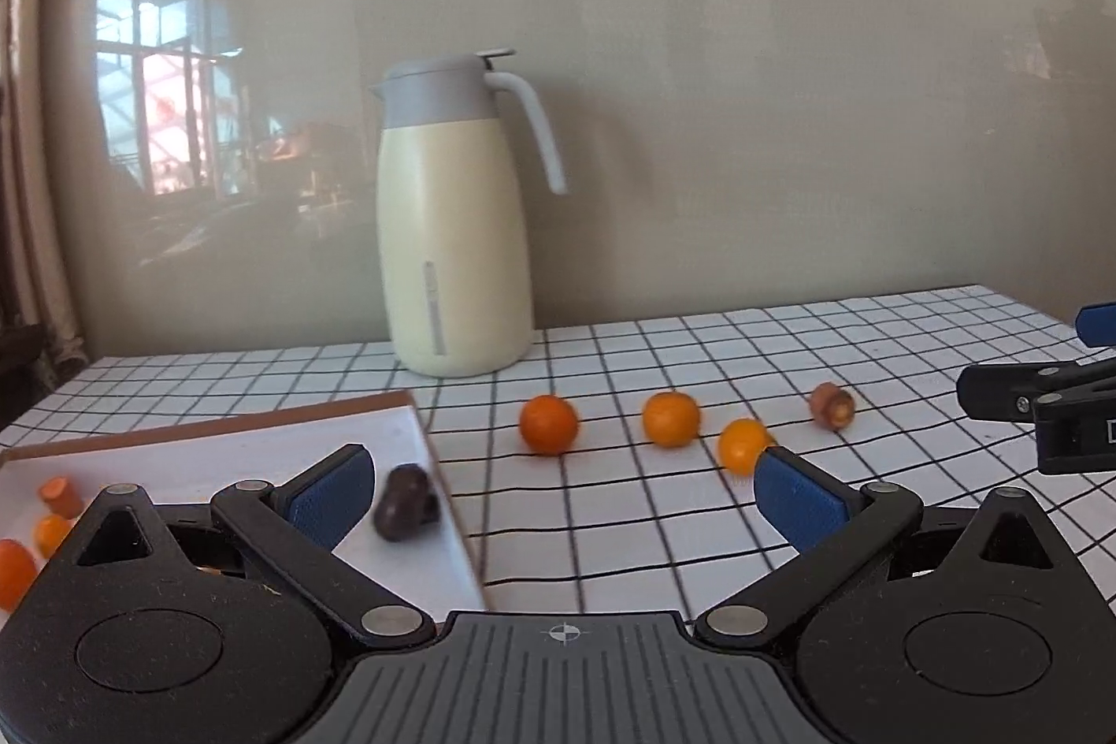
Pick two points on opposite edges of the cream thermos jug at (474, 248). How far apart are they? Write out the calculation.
True span ≈ 27.1 cm
Edges: (459, 55), (485, 372)
Span in pixels = √((485 − 459)² + (372 − 55)²) = 318 px
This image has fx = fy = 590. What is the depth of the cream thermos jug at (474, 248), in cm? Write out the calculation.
Depth = focal length × true span / span in pixels = 590 × 27.1 / 318 = 50.3 cm
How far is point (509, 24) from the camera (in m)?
0.562
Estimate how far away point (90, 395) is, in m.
0.483
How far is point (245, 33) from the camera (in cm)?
54.0
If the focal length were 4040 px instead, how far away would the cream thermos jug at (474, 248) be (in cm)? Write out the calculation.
Depth = focal length × true span / span in pixels = 4040 × 27.1 / 318 = 344.3 cm
